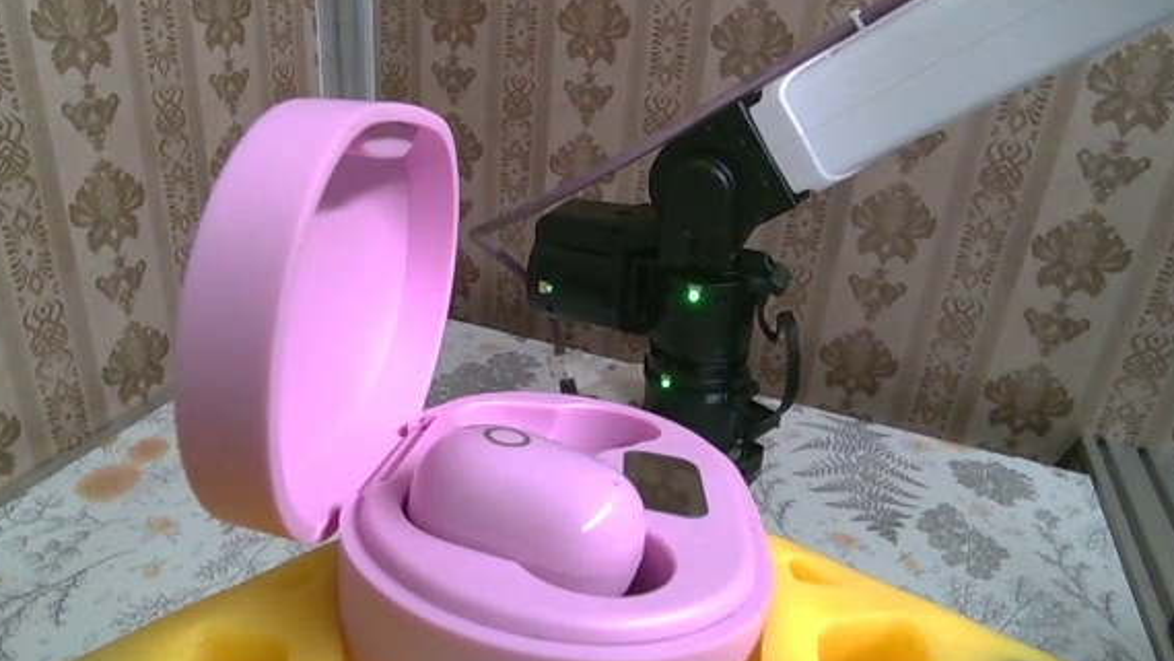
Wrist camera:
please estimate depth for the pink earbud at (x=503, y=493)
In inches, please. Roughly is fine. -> 3 in
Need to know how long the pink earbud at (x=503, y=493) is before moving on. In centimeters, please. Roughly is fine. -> 2 cm
